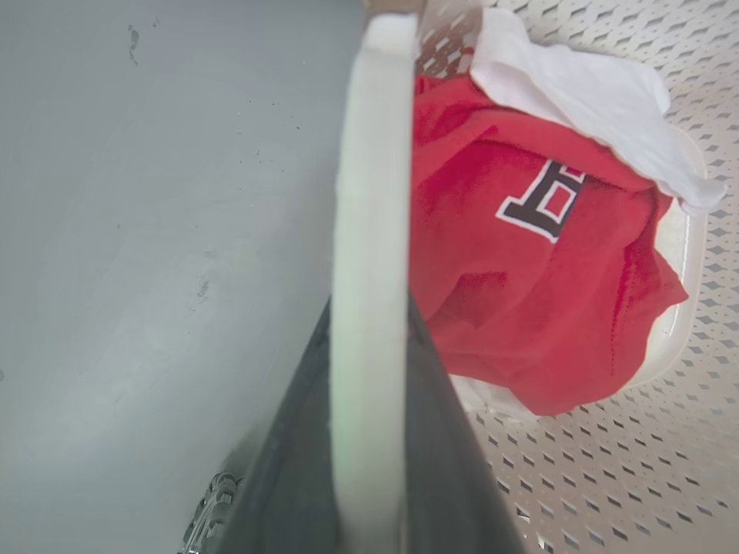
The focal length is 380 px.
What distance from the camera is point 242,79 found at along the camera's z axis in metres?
0.332

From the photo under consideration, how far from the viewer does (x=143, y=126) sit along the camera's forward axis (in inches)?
12.62

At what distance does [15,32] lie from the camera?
11.33 inches

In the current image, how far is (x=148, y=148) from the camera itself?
322 mm

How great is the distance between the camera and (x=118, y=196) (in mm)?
318
